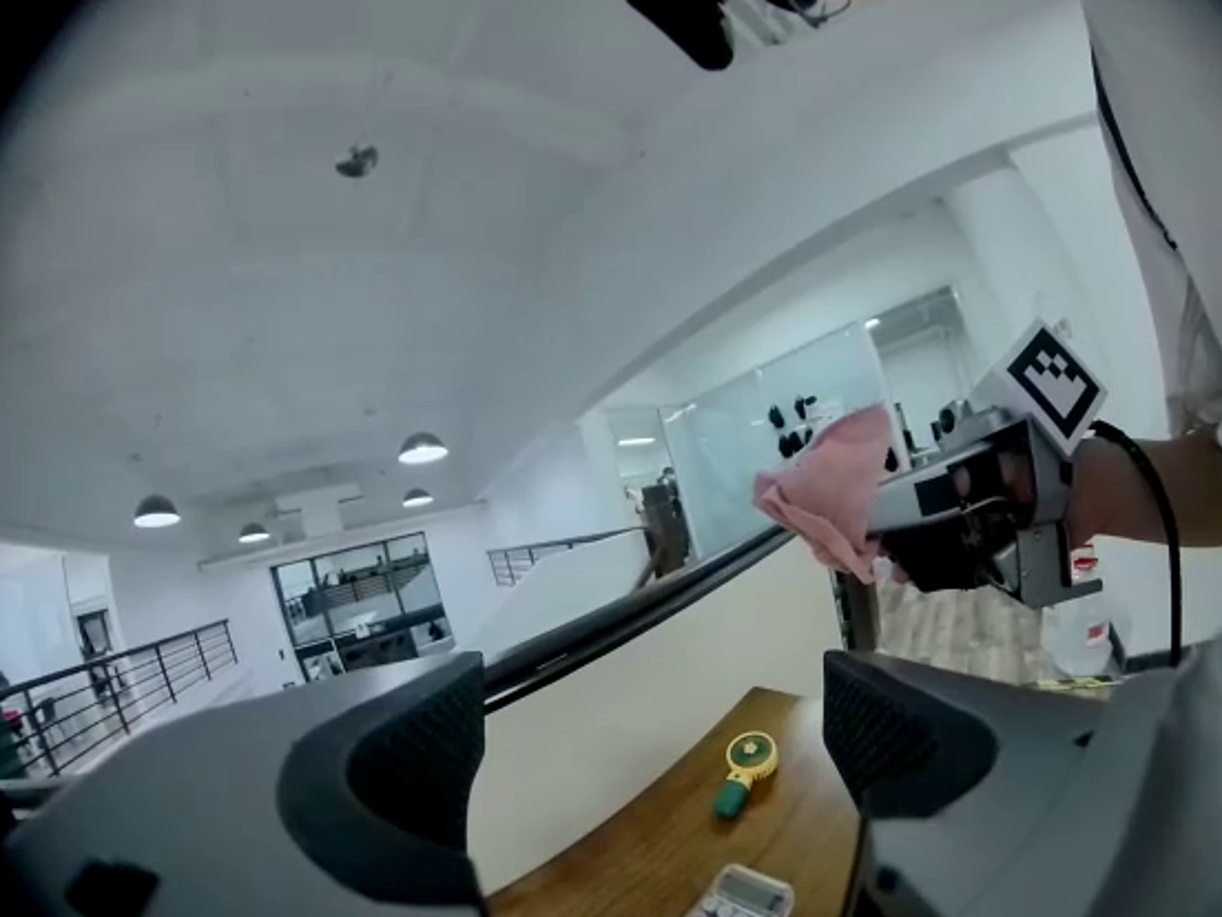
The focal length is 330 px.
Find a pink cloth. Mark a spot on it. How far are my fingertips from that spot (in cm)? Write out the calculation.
Where the fingertips would meet: pixel (682, 647), depth ≈ 11.0 cm
Pink cloth: pixel (820, 497), depth ≈ 17.7 cm
Forward = object depth - fingertip depth = 17.7 - 11.0 = 6.7 cm
Right of the fingertips ≈ 8.2 cm
Down from the fingertips ≈ -5.2 cm
Total distance = sqrt(forward^2 + right^2 + down^2) = sqrt(6.7^2 + 8.2^2 + (-5.2)^2) = 11.8 cm
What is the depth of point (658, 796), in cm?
42.9
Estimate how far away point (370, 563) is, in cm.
488.5
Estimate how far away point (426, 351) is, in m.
3.086
